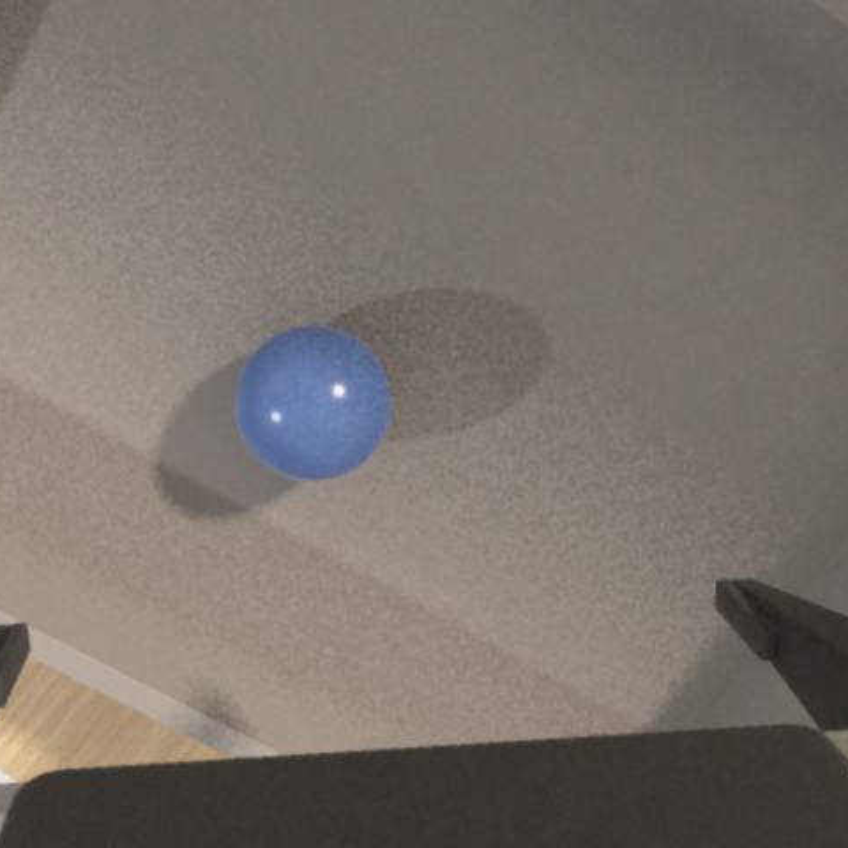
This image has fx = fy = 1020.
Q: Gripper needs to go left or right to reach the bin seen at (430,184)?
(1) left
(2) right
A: (2) right
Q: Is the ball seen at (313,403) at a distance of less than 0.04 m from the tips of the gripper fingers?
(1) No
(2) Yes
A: (1) No
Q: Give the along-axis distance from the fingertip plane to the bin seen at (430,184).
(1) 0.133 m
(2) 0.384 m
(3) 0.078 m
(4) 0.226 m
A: (1) 0.133 m
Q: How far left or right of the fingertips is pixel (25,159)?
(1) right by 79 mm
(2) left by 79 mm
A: (2) left by 79 mm
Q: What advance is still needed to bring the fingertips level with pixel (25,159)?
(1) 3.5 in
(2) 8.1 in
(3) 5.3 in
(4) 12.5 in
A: (3) 5.3 in
